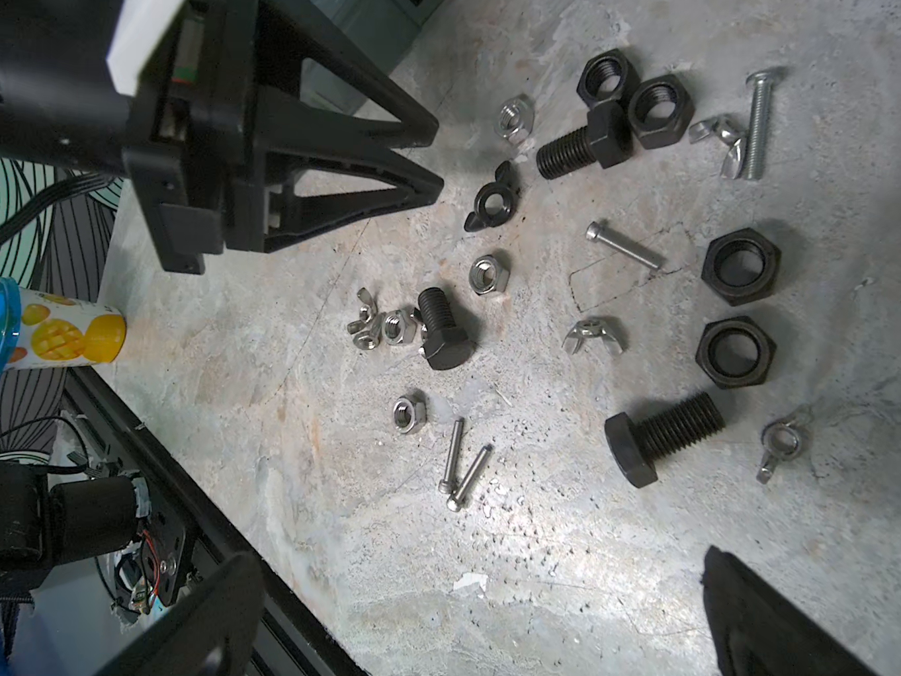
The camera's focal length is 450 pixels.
How far is the nuts near <487, 272> from the fingertips, broken down into sideways, up-down and forward-back in centimetres? Digits only. Positive means left and up and forward.
(-0.8, 0.5, 16.4)
